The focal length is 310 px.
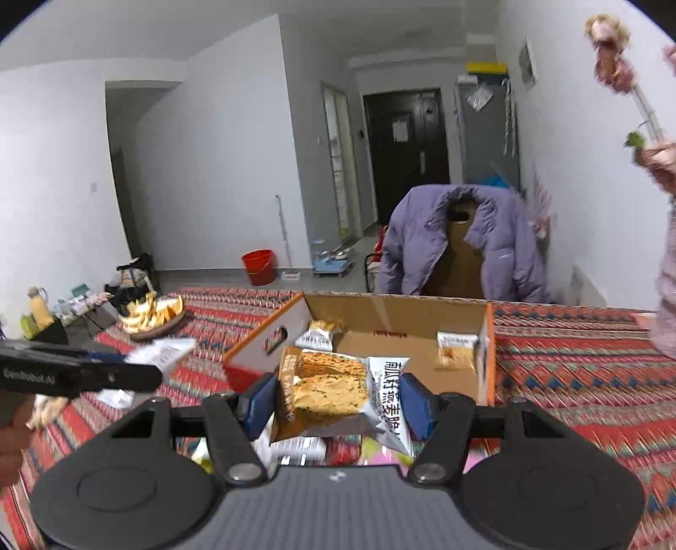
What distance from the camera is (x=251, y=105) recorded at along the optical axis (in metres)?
2.486

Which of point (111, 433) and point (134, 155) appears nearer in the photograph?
point (111, 433)

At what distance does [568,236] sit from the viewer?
1.248m

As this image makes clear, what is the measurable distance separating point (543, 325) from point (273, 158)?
2.793m

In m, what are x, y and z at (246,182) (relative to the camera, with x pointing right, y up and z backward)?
(-0.930, 1.227, -2.879)

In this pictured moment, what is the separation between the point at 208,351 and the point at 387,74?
187.68 inches

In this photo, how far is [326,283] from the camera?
288.0cm

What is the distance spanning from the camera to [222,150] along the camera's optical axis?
110.29 inches

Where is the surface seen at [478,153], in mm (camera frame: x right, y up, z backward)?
(1251, 1381, -2422)

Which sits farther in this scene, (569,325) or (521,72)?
(521,72)

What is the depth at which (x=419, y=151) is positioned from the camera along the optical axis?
4.140 m

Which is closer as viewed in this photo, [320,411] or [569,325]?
[320,411]

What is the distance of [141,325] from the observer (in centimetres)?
63.5

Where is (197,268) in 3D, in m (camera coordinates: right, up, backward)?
(-1.787, 0.470, -3.631)

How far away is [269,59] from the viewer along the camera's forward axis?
2.208 metres

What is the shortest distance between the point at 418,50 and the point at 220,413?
4.809 m

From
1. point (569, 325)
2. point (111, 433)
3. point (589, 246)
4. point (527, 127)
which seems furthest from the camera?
point (527, 127)

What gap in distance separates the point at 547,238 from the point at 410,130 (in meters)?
3.246

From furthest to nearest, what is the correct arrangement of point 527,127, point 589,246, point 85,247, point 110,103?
point 110,103
point 85,247
point 527,127
point 589,246

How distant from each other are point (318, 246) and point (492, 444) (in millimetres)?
2956

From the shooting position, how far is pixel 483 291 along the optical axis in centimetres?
107.0

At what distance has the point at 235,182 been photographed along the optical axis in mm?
2923

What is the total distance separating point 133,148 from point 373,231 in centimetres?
371.8
